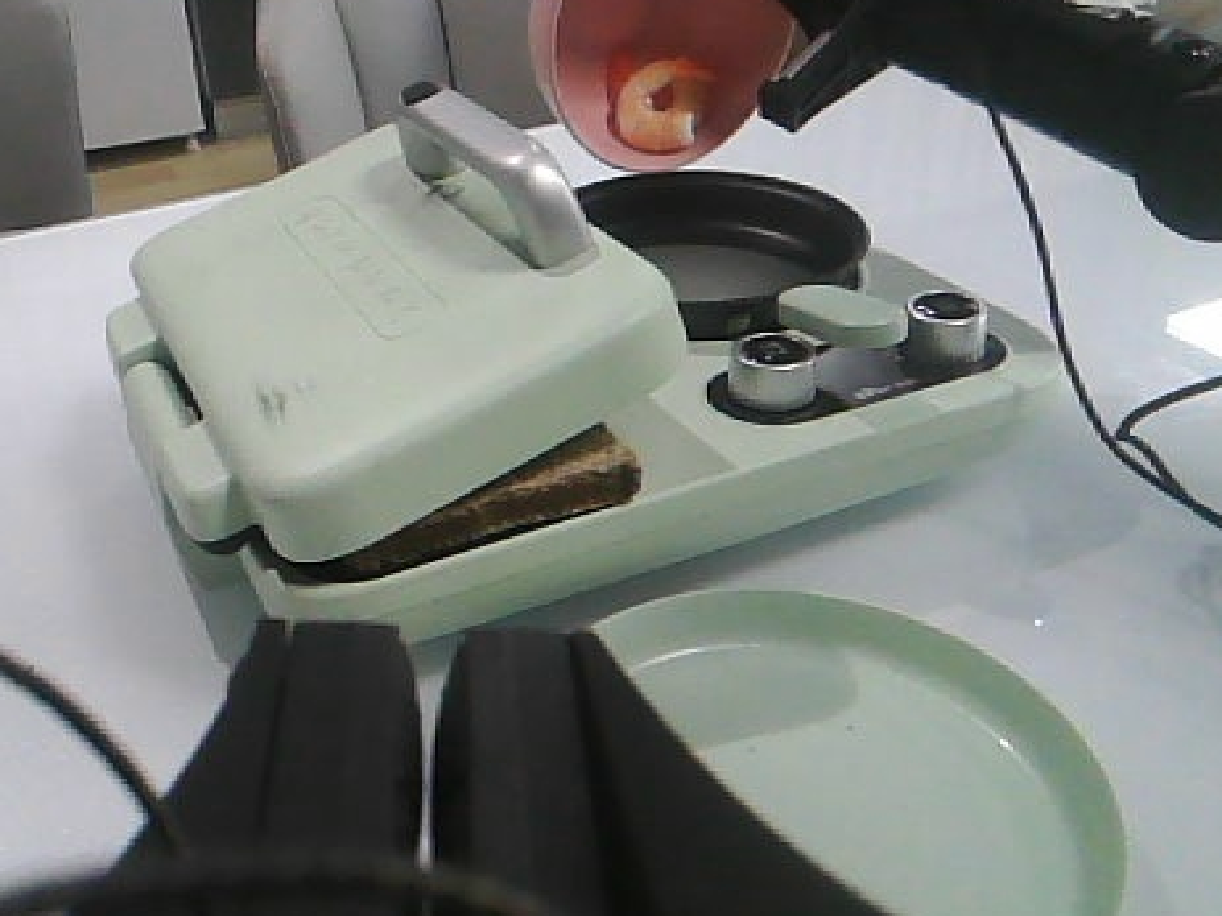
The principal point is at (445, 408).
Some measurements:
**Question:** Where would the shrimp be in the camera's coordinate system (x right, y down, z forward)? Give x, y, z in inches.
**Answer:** (4.0, -5.8, 24.2)

